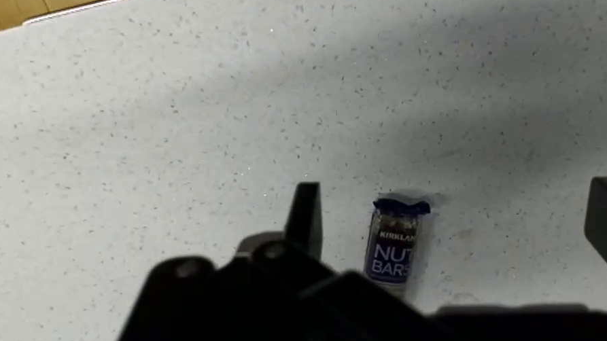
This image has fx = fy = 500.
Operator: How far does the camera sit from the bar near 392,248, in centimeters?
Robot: 36.6 centimeters.
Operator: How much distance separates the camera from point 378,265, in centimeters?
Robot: 37.4 centimeters.
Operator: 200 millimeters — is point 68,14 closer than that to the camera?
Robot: No.
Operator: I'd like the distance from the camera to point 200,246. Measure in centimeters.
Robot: 39.1 centimeters.
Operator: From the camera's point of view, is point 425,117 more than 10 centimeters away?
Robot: Yes.
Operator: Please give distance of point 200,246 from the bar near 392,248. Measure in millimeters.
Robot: 145 millimeters.
